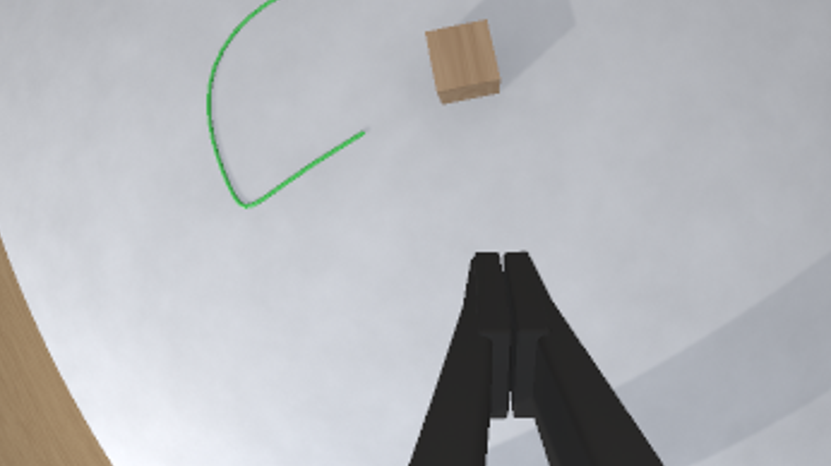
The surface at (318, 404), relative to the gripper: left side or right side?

left

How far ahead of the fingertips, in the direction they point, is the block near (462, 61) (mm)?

240

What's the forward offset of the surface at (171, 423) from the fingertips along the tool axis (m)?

0.191

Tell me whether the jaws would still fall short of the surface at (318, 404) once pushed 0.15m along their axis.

Yes

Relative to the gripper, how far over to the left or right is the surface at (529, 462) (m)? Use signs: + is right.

0.045

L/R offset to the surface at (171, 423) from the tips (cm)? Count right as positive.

-25.1

